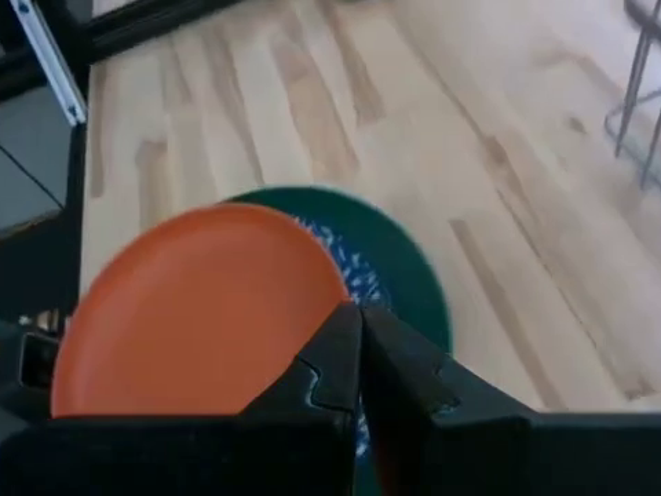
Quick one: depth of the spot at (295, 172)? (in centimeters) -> ~40.7 cm
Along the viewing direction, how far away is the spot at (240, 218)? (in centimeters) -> ~30.6 cm
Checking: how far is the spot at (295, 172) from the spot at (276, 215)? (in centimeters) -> ~12.2 cm
